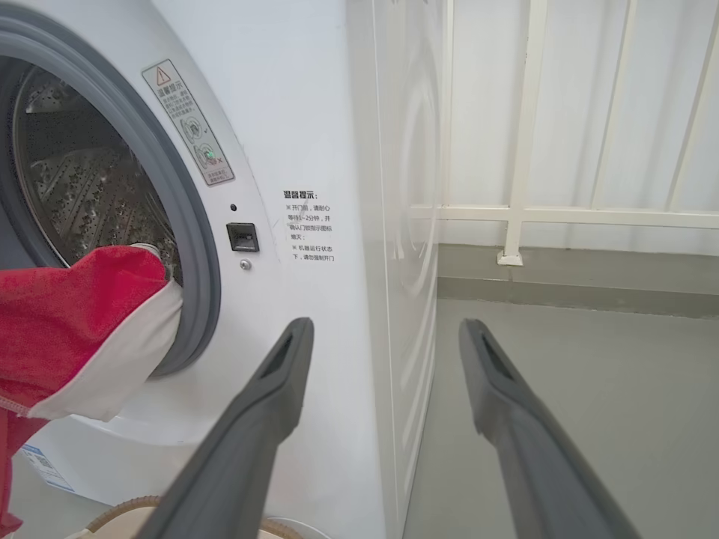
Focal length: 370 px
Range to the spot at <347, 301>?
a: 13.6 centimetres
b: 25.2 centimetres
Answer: b: 25.2 centimetres
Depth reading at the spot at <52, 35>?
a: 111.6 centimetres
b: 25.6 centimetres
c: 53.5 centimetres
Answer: b: 25.6 centimetres
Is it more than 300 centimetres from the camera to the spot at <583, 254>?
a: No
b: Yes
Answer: a: No
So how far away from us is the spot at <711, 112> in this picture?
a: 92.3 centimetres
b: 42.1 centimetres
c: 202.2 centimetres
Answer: a: 92.3 centimetres
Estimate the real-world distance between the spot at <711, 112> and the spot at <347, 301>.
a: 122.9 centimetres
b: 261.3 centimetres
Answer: a: 122.9 centimetres
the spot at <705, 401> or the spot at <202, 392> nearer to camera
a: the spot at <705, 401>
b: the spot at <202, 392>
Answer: b: the spot at <202, 392>
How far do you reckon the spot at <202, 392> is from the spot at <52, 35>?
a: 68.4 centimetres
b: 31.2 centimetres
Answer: b: 31.2 centimetres
